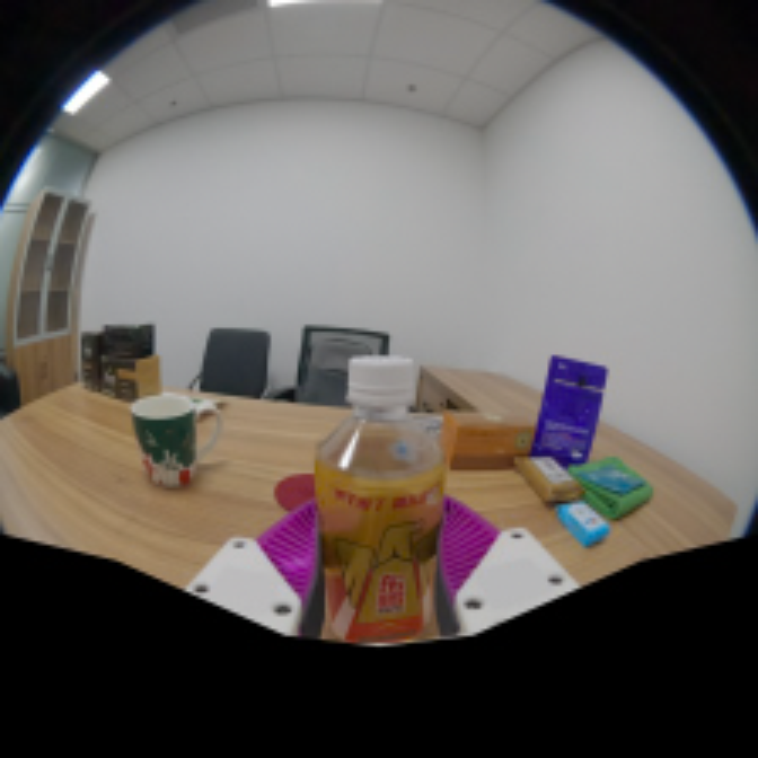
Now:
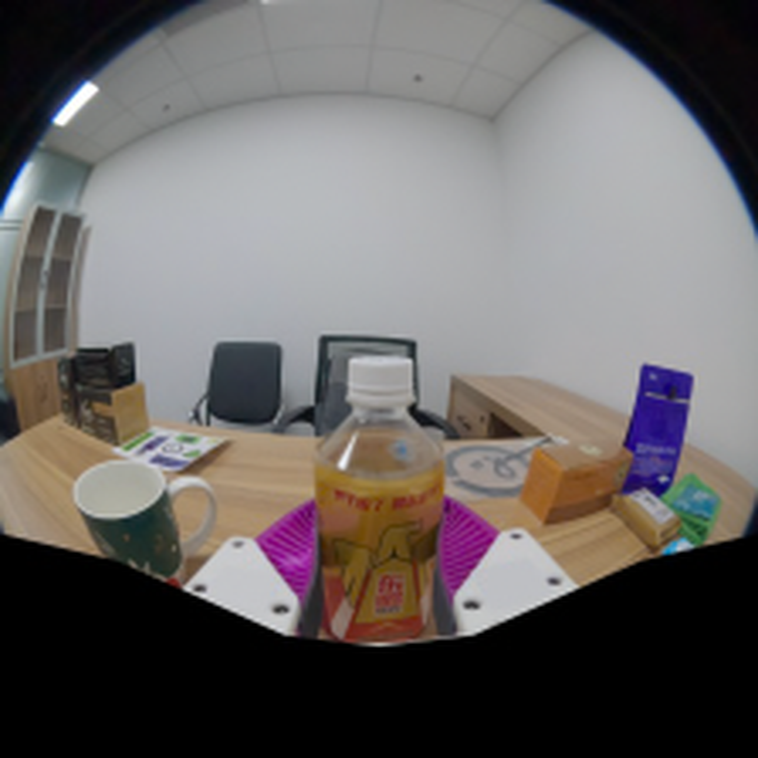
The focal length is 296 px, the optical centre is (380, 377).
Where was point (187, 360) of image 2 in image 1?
[183, 343]
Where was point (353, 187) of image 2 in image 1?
[343, 191]
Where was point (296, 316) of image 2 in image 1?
[284, 307]
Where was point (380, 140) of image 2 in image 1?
[372, 146]
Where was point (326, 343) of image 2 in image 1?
[309, 332]
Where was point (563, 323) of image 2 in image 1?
[526, 324]
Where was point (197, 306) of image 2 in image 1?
[195, 294]
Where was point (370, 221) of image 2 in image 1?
[356, 223]
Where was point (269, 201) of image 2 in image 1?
[265, 200]
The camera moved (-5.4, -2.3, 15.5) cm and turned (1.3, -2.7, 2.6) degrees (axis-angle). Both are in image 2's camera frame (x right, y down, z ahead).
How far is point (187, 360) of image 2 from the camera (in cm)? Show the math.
Match in image 1: (183, 343)
Lens distortion: too large to triangulate
Estimated depth ~ 145.0 cm
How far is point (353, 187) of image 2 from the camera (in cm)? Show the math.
Match in image 1: (343, 191)
Lens distortion: too large to triangulate
Estimated depth ~ 140.1 cm
